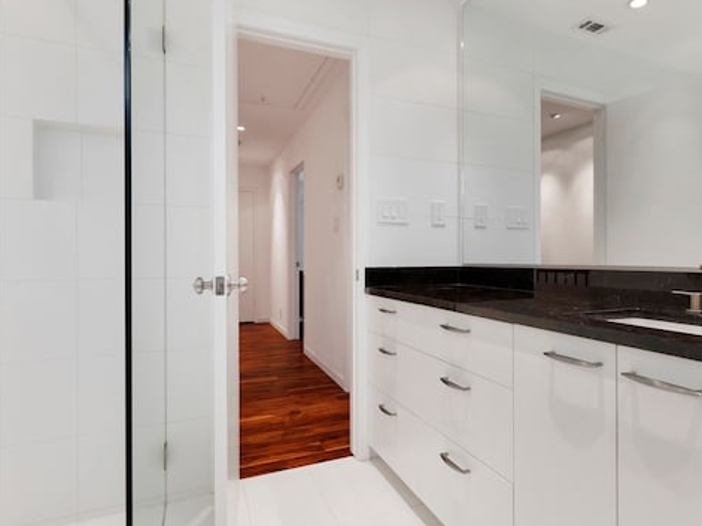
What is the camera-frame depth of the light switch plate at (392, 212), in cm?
211.3
